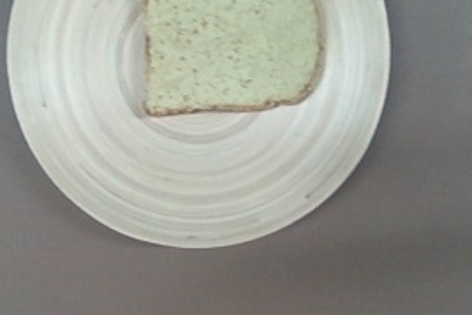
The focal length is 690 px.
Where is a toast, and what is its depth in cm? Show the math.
Position in the image: (229, 41)
Edge pixels: (147, 41), (323, 41)
Apparent span = 323 - 147 = 176 px
Actual span ≈ 14.0 cm
Distance from the camera = focal length · actual span / apparent span = 690 · 14.0 / 176 = 54.9 cm
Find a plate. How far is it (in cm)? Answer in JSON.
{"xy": [81, 125], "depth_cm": 56.7}
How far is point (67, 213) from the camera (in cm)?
60.4
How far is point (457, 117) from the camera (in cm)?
59.4
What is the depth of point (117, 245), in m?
0.611
